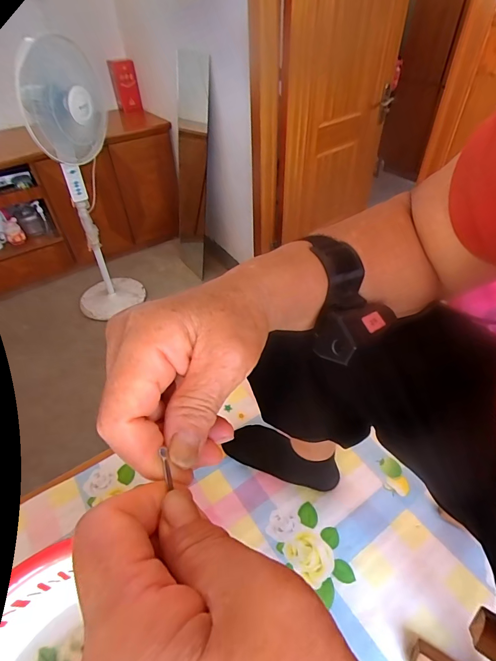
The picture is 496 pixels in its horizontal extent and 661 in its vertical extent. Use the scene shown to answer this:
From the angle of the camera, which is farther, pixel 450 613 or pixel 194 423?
pixel 450 613

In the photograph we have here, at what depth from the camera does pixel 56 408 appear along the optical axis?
5.080 feet

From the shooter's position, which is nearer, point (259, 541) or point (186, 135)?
point (259, 541)

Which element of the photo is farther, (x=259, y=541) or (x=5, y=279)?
(x=5, y=279)

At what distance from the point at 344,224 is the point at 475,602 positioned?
24.35 inches

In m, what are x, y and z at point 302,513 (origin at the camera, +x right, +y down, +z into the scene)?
(0.094, 0.316, 0.614)

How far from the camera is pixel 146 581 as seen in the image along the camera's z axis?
10.0 cm

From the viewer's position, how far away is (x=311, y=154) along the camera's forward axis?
1658mm

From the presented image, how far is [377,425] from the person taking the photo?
44.0cm

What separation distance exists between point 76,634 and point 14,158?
1799mm

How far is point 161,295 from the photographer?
2.12 m

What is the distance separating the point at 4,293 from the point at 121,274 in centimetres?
63.3

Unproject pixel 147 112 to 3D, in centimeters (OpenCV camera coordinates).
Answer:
(-58.5, -127.4, 207.3)

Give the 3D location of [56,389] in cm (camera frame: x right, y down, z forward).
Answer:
(-86.9, 26.6, 160.6)

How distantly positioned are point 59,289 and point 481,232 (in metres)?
2.22

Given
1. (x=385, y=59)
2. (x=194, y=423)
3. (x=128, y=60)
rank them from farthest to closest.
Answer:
(x=385, y=59) > (x=128, y=60) > (x=194, y=423)

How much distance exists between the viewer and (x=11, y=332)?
1.97m

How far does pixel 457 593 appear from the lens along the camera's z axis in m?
0.55

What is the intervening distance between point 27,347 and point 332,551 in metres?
1.86

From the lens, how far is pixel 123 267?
2080 millimetres

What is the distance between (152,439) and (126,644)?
69 mm

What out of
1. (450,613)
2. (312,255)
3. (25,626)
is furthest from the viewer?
(450,613)

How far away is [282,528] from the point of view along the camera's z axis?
597 mm
